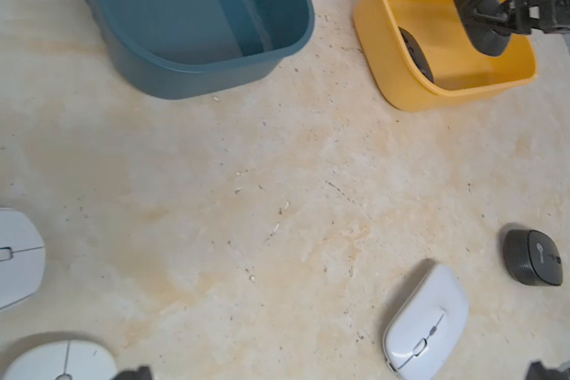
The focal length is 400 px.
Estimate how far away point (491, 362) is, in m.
0.398
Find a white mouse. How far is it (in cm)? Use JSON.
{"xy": [428, 325], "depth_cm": 34.4}
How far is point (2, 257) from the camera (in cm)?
21.6
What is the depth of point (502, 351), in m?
0.410
